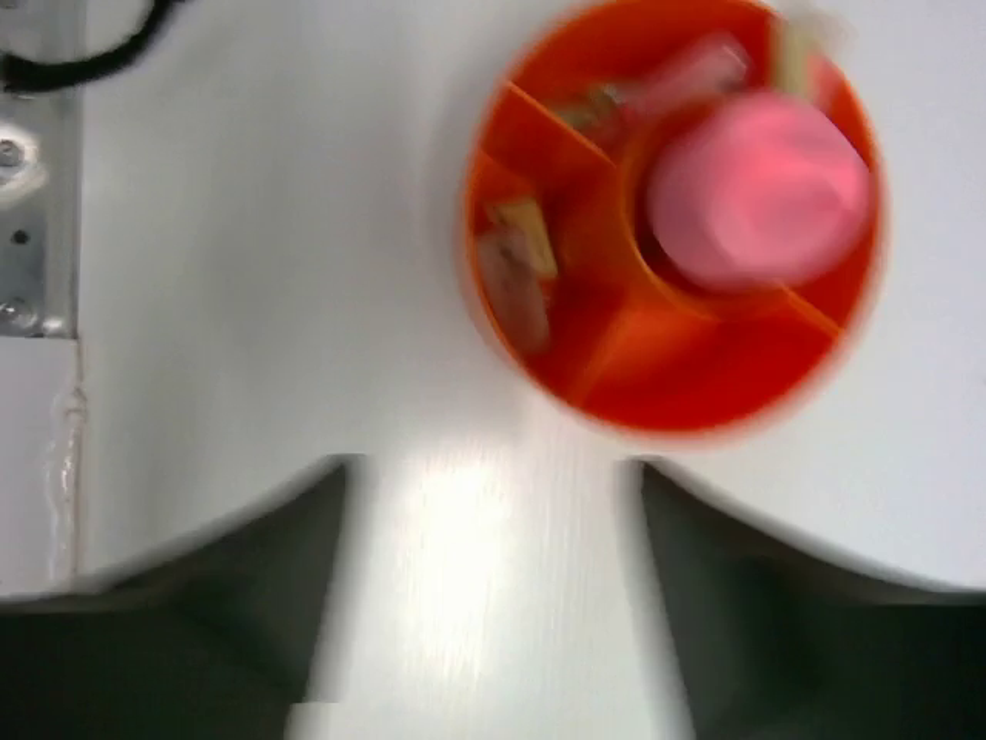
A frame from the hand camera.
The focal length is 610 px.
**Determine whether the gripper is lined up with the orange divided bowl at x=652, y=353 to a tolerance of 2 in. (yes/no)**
no

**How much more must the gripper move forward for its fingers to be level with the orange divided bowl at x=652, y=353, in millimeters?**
The orange divided bowl at x=652, y=353: 103 mm.

